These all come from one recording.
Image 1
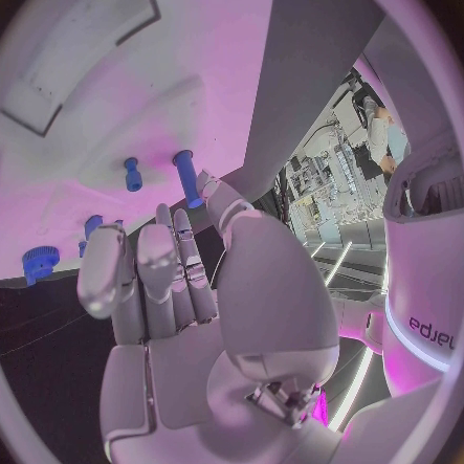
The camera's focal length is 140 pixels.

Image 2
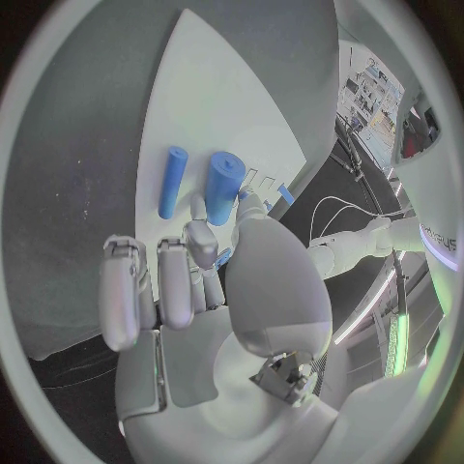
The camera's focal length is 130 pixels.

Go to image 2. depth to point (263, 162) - 0.178 metres
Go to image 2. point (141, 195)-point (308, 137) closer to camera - point (141, 195)
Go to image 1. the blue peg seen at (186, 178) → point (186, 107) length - 0.050 metres
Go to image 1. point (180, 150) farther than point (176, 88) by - 0.054 metres
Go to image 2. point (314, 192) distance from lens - 0.656 metres
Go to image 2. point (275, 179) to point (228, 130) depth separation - 0.147 metres
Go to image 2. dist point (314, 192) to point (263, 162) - 0.673 metres
